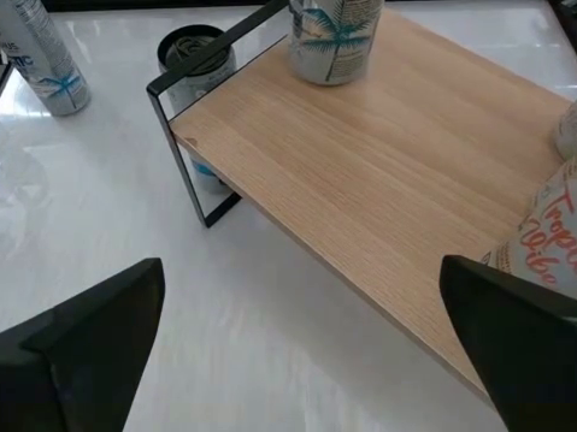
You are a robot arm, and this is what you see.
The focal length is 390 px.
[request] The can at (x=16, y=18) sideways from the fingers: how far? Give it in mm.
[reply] 240 mm to the left
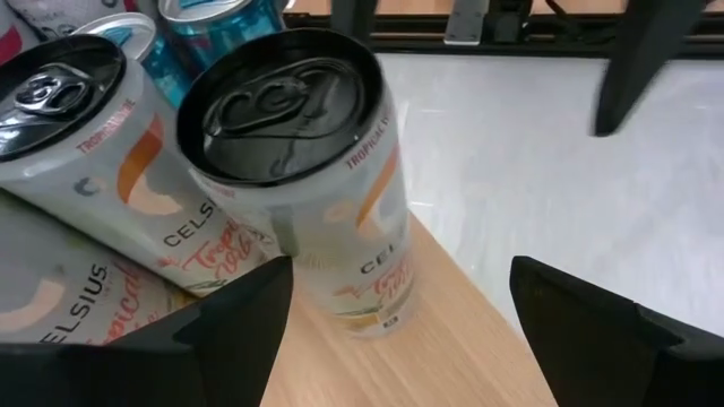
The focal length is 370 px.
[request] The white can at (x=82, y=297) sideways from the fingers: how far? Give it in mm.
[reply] 114 mm to the left
